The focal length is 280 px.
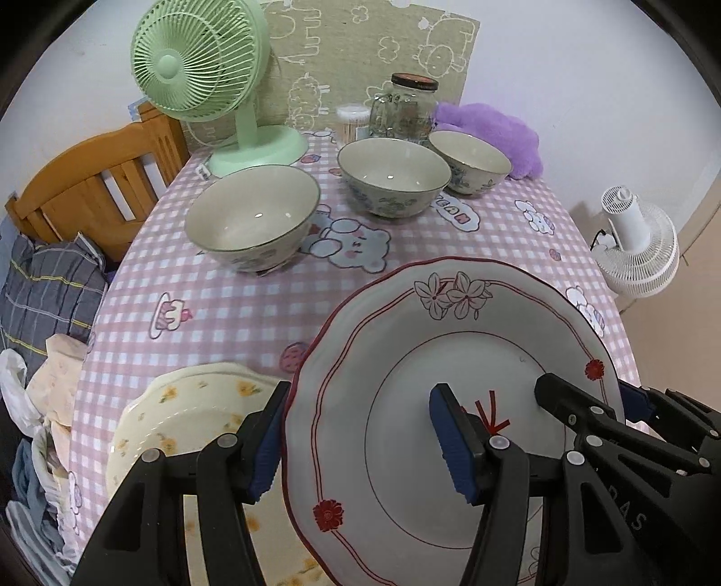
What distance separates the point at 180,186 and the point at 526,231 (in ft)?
1.749

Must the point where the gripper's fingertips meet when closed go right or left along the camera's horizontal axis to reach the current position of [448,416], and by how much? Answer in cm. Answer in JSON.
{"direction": "right", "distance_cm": 3.2}

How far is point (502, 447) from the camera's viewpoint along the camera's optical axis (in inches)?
2.72

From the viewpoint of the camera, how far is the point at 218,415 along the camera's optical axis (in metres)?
0.160

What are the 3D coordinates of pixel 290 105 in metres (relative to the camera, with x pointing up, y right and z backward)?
(0.389, -0.135, -0.393)

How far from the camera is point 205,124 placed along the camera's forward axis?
1.287 ft

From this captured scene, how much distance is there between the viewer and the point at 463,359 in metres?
0.132

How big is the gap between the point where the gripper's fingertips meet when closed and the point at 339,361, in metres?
0.027

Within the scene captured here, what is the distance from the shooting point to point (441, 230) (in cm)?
31.5

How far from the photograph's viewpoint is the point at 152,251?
0.890ft

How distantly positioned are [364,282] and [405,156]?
17.7 centimetres

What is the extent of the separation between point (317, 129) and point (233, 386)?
489 millimetres

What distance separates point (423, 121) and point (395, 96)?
0.190ft

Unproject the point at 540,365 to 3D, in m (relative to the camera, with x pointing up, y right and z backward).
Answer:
(-0.028, 0.097, -0.128)

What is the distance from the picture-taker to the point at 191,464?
0.064m

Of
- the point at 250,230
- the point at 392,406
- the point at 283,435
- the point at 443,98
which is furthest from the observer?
the point at 443,98

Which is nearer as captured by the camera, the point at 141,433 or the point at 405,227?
the point at 141,433

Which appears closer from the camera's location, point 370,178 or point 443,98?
point 370,178

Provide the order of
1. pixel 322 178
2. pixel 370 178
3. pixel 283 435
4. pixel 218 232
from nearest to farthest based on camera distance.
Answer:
pixel 283 435
pixel 218 232
pixel 370 178
pixel 322 178

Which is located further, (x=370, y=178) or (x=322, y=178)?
(x=322, y=178)

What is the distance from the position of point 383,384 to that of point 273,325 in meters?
0.146

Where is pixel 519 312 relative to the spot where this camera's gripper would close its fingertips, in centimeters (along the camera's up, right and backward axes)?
(3.6, 8.4, -0.2)

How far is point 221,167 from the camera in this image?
1.133 ft

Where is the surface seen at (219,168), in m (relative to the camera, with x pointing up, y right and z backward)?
(0.229, -0.225, -0.346)

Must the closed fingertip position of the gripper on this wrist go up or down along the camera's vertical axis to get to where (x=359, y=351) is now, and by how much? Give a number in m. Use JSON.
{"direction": "up", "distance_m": 0.020}

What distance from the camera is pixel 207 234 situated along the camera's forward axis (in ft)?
0.717

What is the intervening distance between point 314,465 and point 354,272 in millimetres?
206
